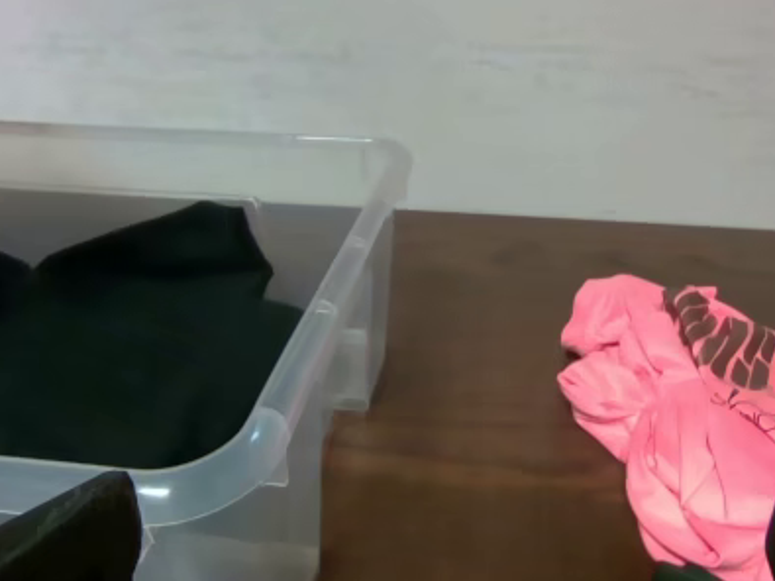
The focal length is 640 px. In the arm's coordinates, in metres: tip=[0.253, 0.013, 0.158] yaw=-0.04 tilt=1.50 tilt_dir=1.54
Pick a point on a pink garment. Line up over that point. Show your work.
Pink garment: at (691, 387)
Where the gripper would land: below the picture
Offset right in the picture ≈ 0.119 m
Offset up in the picture ≈ 0.202 m
Picture right, in the arm's axes = (cos(yaw), sin(yaw)) = (cos(-0.04), sin(-0.04)) = (0.999, -0.040)
Picture up, in the arm's axes = (-sin(yaw), cos(yaw)) = (0.040, 0.999)
Move = offset right × picture right + offset up × picture up = 0.119 × (0.999, -0.040) + 0.202 × (0.040, 0.999) = (0.127, 0.197) m
Goal = tip + move = (0.253, 0.013) + (0.127, 0.197) = (0.380, 0.210) m
Length of the move = √(0.127² + 0.197²) = 0.234 m
Already lined up (within 0.02 m)? 0.234 ≥ 0.02, so no
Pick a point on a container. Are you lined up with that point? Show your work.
Container: at (20, 189)
Where the gripper would land: below the picture
Offset right in the picture ≈ -0.279 m
Offset up in the picture ≈ 0.312 m
Picture right, in the arm's axes = (cos(yaw), sin(yaw)) = (cos(-0.04), sin(-0.04)) = (0.999, -0.040)
Picture up, in the arm's axes = (-sin(yaw), cos(yaw)) = (0.040, 0.999)
Move = offset right × picture right + offset up × picture up = -0.279 × (0.999, -0.040) + 0.312 × (0.040, 0.999) = (-0.266, 0.323) m
Goal = tip + move = (0.253, 0.013) + (-0.266, 0.323) = (-0.013, 0.336) m
Length of the move = √((-0.266)² + 0.323²) = 0.418 m
Lined up (within 0.02 m)? 0.418 ≥ 0.02, so no
